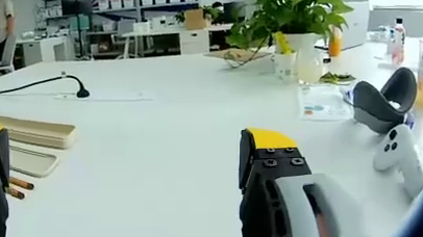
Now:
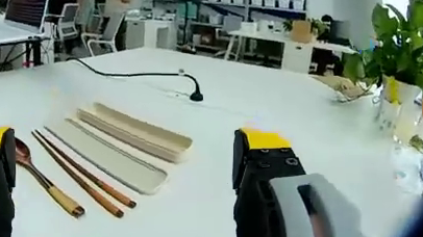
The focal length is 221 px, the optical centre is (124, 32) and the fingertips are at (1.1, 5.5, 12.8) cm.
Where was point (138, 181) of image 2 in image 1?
[33, 168]
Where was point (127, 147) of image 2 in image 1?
[22, 144]
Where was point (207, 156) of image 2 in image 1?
[97, 139]
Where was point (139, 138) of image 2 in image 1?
[30, 135]
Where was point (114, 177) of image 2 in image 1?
[12, 169]
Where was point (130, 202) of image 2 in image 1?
[27, 184]
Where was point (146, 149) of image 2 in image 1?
[37, 142]
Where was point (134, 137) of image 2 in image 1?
[27, 135]
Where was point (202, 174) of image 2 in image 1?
[91, 152]
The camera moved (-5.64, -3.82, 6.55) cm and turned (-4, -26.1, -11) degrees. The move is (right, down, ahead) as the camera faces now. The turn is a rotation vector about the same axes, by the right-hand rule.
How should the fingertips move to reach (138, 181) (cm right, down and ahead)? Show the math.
Same point in image 1: (33, 168)
Lens distortion: too large to triangulate
Depth ≈ 25.2 cm
Right of the camera ≈ 1.8 cm
Down from the camera ≈ 20.5 cm
From the fingertips = (right, down, depth) - fingertips = (1.8, 20.5, 25.2) - (1.1, 5.5, 12.8) = (0.7, 15.0, 12.4) cm
Would closing now pinch that exact spot? no
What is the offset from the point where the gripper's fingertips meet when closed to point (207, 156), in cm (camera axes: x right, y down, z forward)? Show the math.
Same point in image 1: (97, 139)
Lens distortion: too large to triangulate
Depth ≈ 30.8 cm
Right of the camera ≈ 13.9 cm
Down from the camera ≈ 20.8 cm
From the fingertips = (right, down, depth) - fingertips = (13.9, 20.8, 30.8) - (1.1, 5.5, 12.8) = (12.8, 15.3, 18.0) cm
Would closing now pinch that exact spot? no
